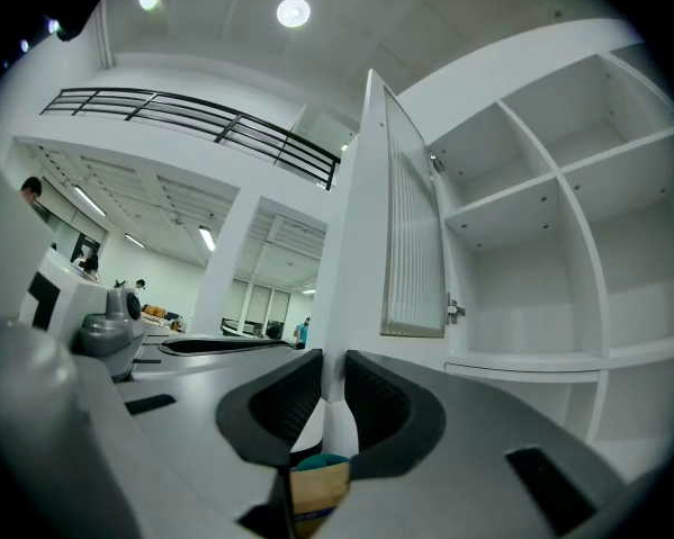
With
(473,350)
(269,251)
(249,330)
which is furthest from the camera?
(249,330)

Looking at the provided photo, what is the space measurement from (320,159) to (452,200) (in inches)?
90.67

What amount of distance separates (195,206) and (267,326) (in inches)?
163.92

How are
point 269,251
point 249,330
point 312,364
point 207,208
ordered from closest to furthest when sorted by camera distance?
point 312,364, point 207,208, point 269,251, point 249,330

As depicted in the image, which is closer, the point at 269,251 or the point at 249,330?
the point at 269,251

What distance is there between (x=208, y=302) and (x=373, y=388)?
1.448 metres

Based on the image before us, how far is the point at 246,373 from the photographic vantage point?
67 mm

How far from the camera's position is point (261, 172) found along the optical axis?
1520 millimetres

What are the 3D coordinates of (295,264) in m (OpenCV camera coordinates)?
(-0.876, -0.096, 3.522)

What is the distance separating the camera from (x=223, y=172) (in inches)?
52.58

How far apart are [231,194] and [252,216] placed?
1.441 ft

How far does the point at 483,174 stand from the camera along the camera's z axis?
0.468 meters

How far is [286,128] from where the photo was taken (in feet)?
7.426

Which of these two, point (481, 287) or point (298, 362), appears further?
point (481, 287)

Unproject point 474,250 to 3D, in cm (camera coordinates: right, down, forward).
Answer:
(42.5, -6.0, 44.4)

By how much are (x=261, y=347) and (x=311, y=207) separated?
179.4 cm

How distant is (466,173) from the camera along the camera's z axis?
502 mm

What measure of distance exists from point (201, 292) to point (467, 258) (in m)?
1.555

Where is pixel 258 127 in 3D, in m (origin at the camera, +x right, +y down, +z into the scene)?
(-1.053, -1.910, 1.780)

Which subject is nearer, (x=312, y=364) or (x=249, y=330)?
(x=312, y=364)

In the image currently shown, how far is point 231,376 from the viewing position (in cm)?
6.1

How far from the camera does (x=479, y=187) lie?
1.562 ft

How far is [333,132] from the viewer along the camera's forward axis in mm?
2855
